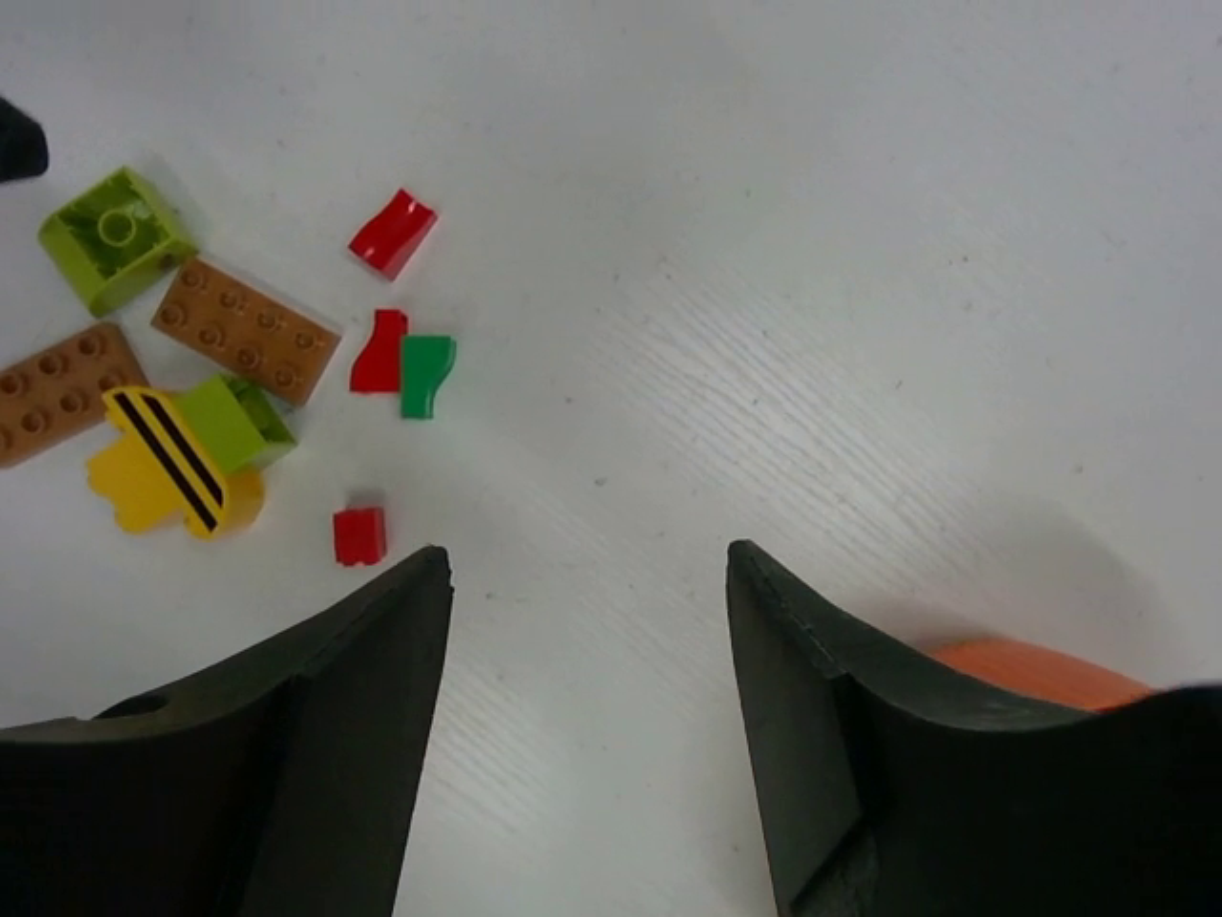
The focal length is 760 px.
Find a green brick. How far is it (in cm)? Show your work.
Position in the image: (117, 237)
Edges: (64, 276), (167, 203)
Span in the image = sqrt((167 - 64)^2 + (276 - 203)^2) = 126 px
Real span ≈ 4.6 cm
Distance = focal length * real span / span in the image = 760 * 4.6 / 126 = 27.7 cm
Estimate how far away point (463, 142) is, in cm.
29.7
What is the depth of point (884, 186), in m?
0.31
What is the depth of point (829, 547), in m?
0.31
